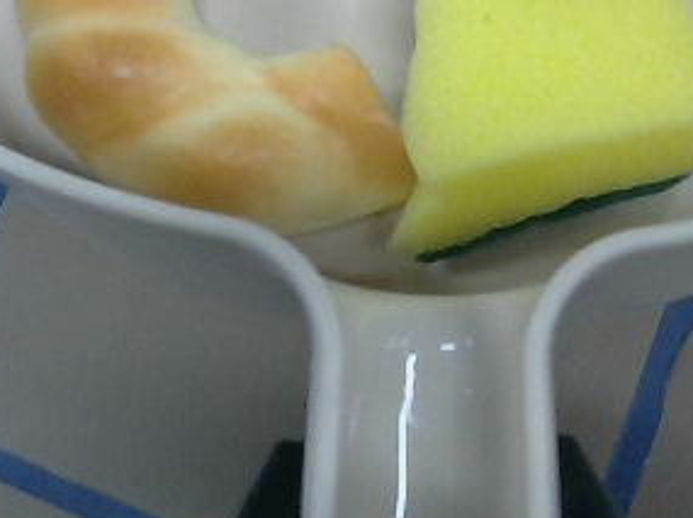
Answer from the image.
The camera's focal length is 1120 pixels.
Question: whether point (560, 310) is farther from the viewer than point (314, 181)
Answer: no

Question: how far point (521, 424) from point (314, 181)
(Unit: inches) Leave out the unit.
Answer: 2.2

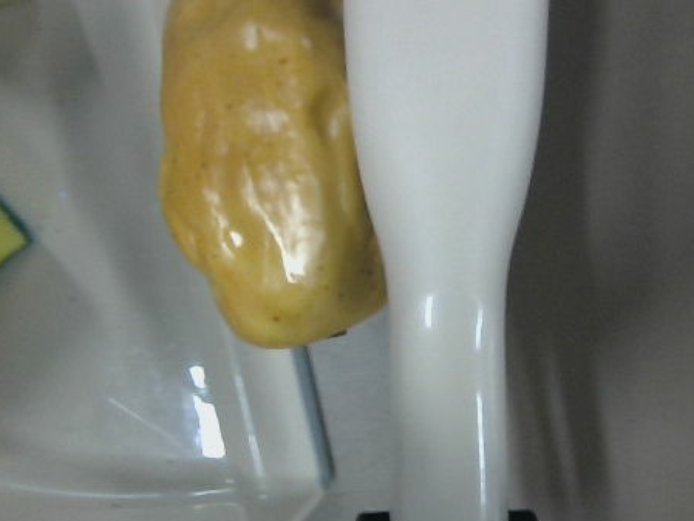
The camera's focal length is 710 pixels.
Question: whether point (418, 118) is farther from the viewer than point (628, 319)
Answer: no

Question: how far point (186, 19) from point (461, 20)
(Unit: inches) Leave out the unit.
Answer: 2.8

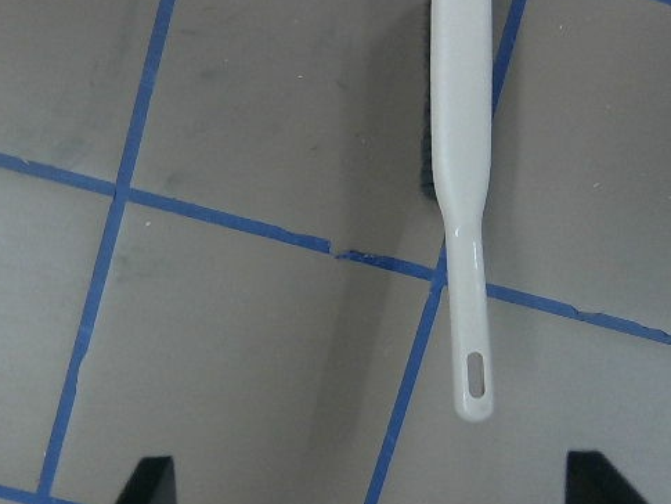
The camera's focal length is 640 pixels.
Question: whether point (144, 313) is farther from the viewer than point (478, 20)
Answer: yes

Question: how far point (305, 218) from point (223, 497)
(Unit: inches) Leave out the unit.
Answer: 8.7

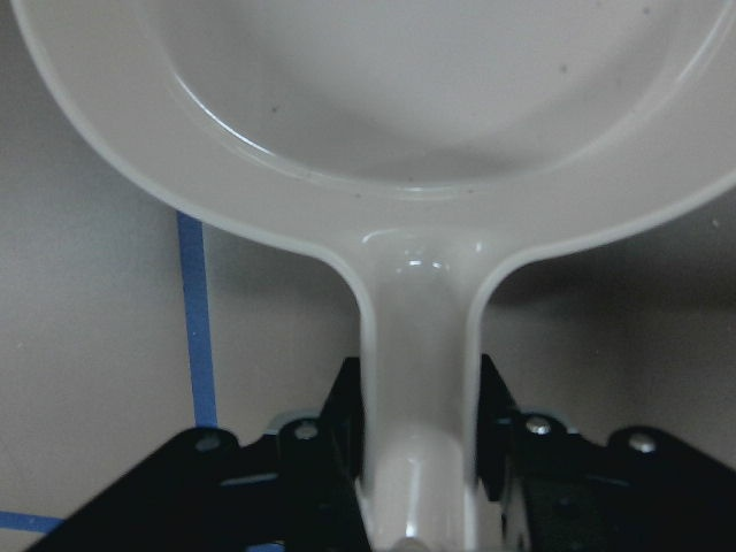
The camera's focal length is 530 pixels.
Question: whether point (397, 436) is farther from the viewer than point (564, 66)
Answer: no

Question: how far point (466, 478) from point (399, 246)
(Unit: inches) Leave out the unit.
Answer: 2.4

